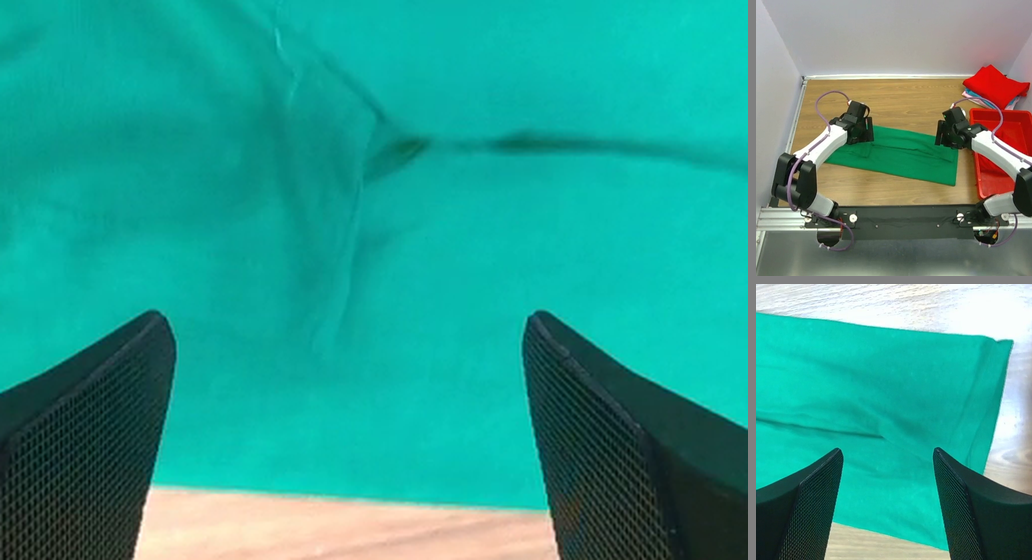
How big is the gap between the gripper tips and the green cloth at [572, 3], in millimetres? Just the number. 115
